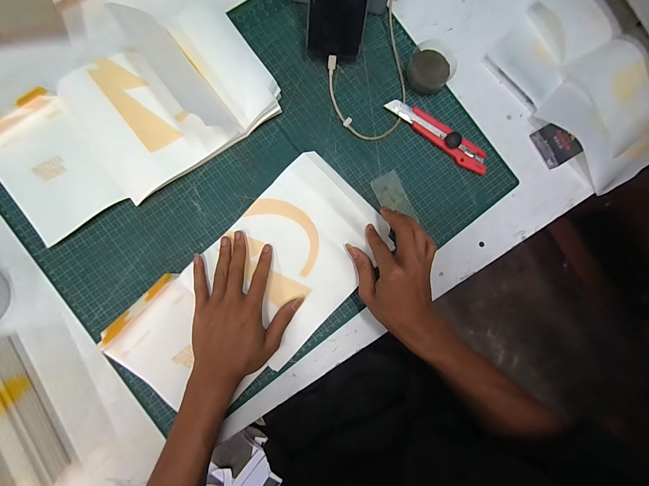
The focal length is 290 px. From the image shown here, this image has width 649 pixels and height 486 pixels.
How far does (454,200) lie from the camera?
418mm

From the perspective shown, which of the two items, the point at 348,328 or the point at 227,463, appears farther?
the point at 227,463

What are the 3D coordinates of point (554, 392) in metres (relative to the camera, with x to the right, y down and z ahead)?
(0.878, 0.571, 1.104)

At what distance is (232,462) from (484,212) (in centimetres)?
114.6

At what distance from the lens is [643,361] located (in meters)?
0.94

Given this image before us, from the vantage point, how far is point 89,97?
0.36 metres

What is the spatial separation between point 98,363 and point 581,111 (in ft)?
2.49

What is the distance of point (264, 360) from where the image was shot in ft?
1.13

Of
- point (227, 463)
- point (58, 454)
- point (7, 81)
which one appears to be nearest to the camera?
point (58, 454)

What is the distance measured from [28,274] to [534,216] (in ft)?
2.26

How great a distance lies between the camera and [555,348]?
1130 mm

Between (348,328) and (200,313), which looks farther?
(348,328)

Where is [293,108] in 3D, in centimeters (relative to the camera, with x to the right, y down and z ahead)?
(-4.4, -18.9, 40.8)

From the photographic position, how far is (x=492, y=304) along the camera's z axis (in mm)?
1115

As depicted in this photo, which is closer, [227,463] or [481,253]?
[481,253]

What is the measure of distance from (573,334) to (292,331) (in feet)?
4.22

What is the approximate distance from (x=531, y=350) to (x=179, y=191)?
1.35m

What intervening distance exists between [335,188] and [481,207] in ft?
0.71

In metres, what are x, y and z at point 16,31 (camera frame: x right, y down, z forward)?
(-0.400, -0.275, 0.375)

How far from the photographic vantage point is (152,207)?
0.38 metres

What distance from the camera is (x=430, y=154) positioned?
16.63 inches

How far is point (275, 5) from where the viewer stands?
0.42 metres

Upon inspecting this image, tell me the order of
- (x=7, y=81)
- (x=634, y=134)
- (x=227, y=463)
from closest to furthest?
1. (x=7, y=81)
2. (x=634, y=134)
3. (x=227, y=463)
